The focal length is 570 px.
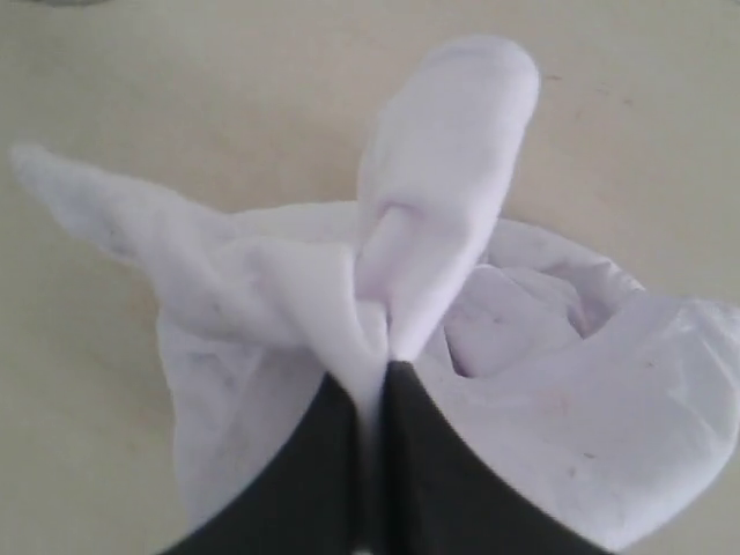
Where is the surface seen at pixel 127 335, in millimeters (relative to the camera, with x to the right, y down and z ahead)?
(-140, 48, 334)

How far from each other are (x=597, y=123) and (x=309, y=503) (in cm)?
35.5

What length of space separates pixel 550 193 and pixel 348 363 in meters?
0.277

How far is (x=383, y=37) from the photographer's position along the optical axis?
0.384 meters

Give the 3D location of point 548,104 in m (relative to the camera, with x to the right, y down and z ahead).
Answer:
(0.117, -0.096, 0.372)

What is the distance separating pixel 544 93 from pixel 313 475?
348mm

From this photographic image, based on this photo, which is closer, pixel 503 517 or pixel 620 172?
pixel 503 517

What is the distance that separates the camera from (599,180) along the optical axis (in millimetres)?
359

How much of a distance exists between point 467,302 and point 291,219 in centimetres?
11.5

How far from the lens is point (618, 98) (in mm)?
372

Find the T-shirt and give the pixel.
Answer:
[438, 231]

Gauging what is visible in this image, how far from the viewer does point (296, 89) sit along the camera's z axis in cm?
37.6

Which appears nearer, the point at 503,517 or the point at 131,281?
the point at 503,517

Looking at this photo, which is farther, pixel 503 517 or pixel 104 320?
pixel 104 320

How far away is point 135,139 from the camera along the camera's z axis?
0.366 metres

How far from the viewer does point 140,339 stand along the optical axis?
0.333 metres

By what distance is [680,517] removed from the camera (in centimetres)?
30.9

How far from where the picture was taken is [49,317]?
337 mm
